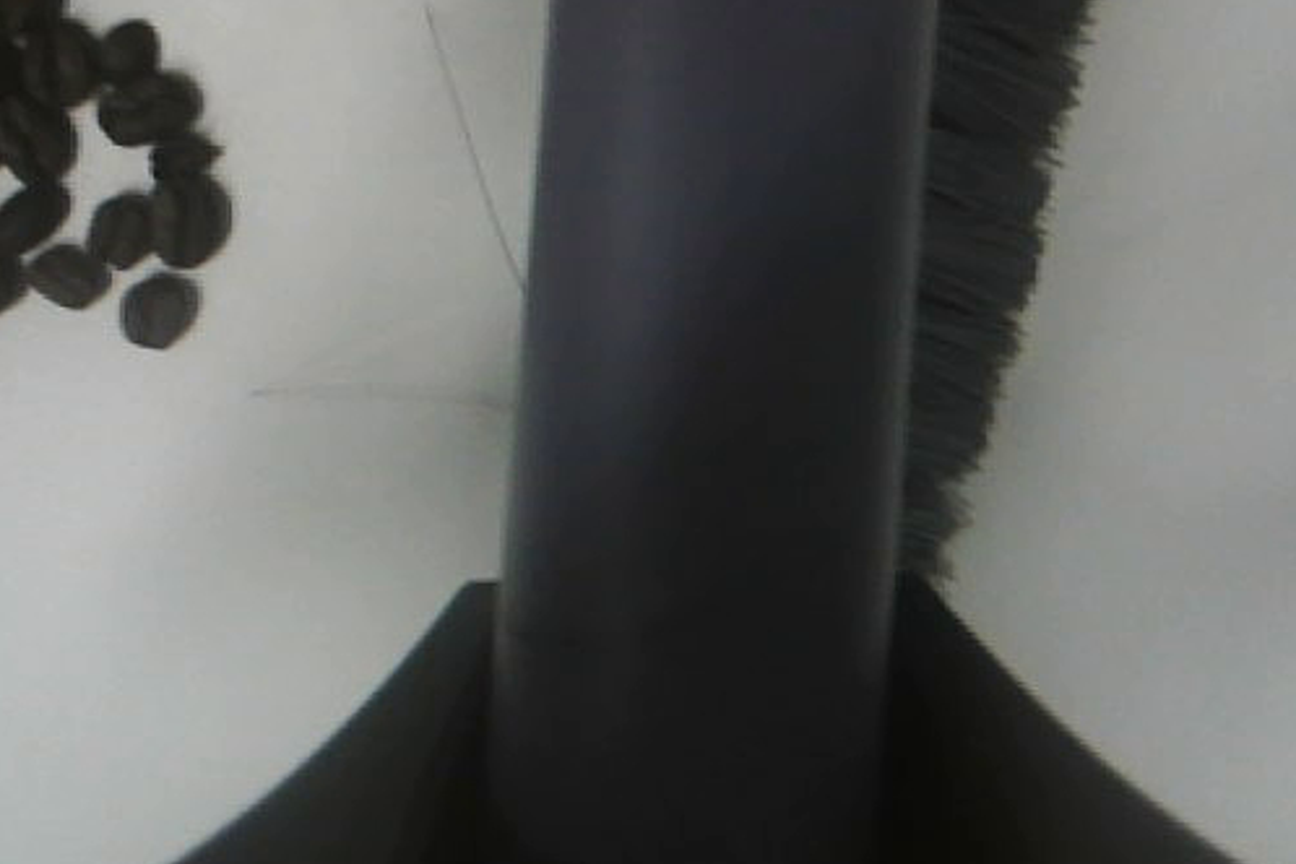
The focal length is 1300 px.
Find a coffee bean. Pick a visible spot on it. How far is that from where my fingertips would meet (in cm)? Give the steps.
Where the fingertips would meet: at (687, 676), depth ≈ 12.0 cm
Coffee bean: at (160, 305), depth ≈ 16.0 cm
Ahead = object depth − fingertip depth = 16.0 − 12.0 = 4.0 cm
Right of the fingertips ≈ -6.4 cm
Down from the fingertips ≈ -3.5 cm
Total distance = √(ahead² + right² + down²) = √(4.0² + (-6.4)² + (-3.5)²) = 8.3 cm
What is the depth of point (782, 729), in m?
0.089
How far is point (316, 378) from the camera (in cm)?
16.5
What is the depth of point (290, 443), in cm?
16.7
